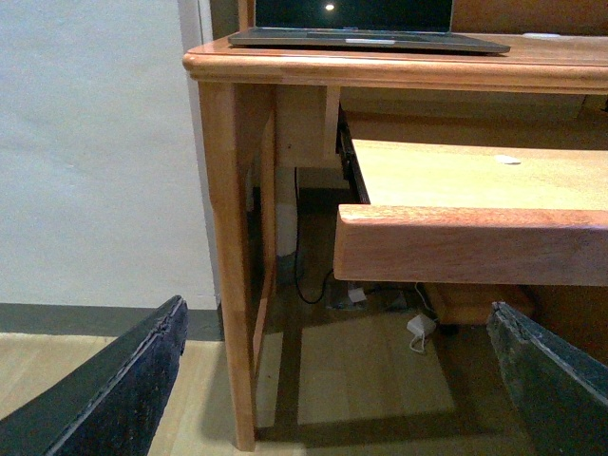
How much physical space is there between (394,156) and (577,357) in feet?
0.944

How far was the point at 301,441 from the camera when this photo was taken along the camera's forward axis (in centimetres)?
77.5

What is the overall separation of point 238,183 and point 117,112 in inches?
14.52

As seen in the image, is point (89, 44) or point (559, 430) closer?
point (559, 430)

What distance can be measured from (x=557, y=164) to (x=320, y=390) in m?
0.707

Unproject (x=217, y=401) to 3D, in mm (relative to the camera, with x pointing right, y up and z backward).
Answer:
(-194, -376, -845)

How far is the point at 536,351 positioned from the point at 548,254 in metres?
0.173

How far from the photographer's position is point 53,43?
0.610 m

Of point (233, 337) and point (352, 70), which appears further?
point (233, 337)

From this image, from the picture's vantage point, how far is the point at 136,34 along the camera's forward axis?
0.604 metres

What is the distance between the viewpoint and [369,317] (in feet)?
3.581

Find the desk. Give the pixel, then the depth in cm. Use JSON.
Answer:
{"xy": [380, 66], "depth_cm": 34.2}

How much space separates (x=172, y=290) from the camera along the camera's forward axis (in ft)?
2.931

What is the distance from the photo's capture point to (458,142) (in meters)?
0.385

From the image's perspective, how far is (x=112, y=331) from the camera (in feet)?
3.192

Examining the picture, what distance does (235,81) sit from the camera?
35.9 centimetres

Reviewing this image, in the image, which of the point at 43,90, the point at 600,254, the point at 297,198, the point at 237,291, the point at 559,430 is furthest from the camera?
the point at 297,198

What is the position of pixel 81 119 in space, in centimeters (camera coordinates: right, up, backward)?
(-39.9, 20.5, -67.4)
